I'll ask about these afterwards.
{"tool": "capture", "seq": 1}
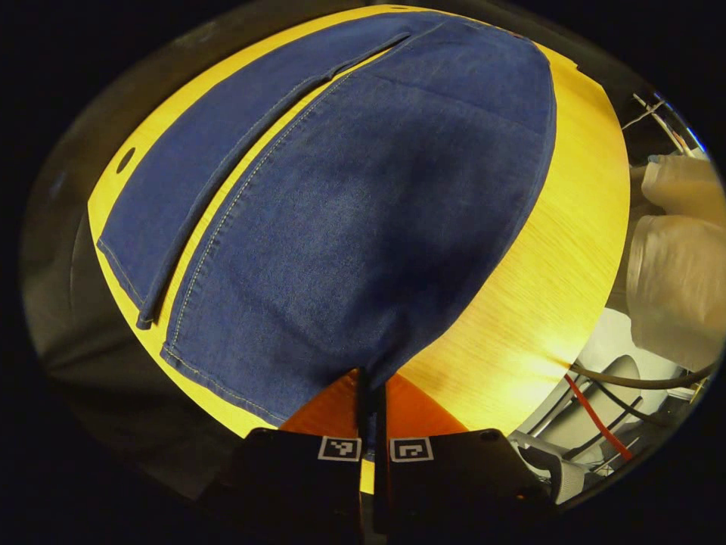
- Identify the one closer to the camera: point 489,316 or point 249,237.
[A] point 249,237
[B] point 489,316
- B
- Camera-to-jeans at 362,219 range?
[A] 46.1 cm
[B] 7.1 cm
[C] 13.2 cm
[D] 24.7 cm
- C
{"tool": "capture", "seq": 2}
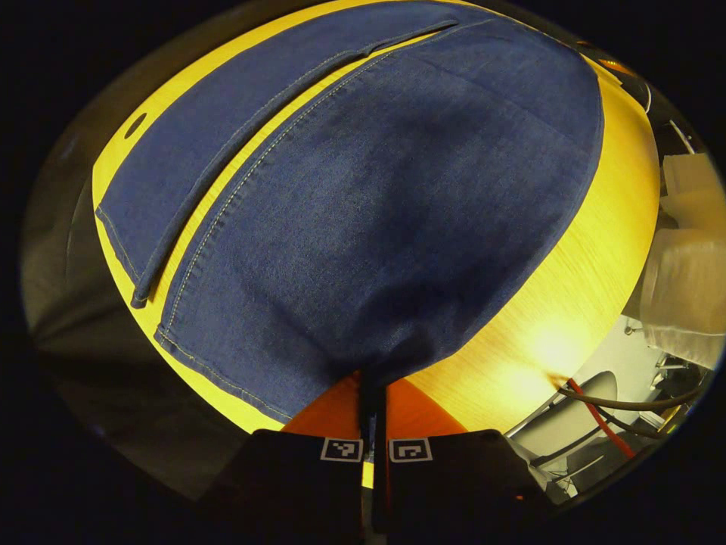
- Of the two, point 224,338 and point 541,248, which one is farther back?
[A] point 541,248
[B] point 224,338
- B
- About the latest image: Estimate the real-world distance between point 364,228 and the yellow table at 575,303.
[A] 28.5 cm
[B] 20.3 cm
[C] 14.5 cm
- C
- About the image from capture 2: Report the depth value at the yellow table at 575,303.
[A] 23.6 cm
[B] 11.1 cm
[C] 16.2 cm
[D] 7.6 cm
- B
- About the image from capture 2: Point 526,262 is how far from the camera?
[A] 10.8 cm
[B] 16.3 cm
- A
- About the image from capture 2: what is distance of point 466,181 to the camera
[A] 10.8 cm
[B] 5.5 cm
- A
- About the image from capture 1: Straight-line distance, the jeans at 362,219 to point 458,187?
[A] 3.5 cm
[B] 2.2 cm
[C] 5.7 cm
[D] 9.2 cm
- C
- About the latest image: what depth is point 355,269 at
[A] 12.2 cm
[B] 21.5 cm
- A
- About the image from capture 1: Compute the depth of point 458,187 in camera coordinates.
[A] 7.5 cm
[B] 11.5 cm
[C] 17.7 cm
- B
